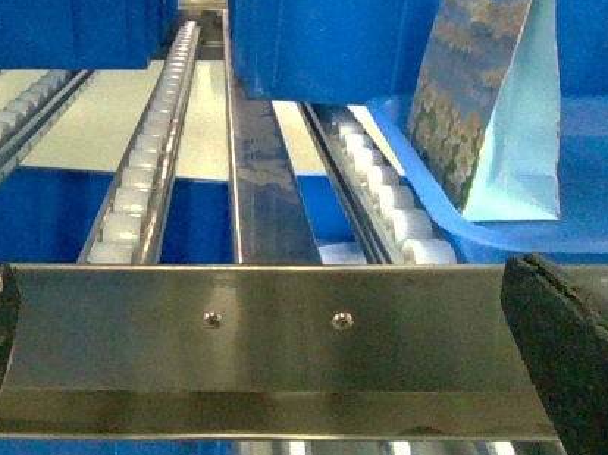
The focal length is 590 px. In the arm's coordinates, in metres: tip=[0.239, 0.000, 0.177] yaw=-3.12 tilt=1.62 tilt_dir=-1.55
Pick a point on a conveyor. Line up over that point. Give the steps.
Conveyor: at (159, 150)
Going straight down, the gripper lands: below the image
Error right in the image: about -0.059 m
Error up in the image: about 0.335 m
Image right, in the arm's axes = (cos(yaw), sin(yaw)) = (cos(-3.12), sin(-3.12)) = (-1.000, -0.022)
Image up, in the arm's axes = (-sin(yaw), cos(yaw)) = (0.022, -1.000)
Move = error right * image right + error up * image up = -0.059 * (-1.000, -0.022) + 0.335 * (0.022, -1.000) = (0.066, -0.334) m
Goal = tip + move = (0.239, 0.000) + (0.066, -0.334) = (0.305, -0.334) m
Length of the move = sqrt(0.066^2 + (-0.334)^2) = 0.340 m
Lined up before moving (within 0.02 m)? 0.340 >= 0.02, so no
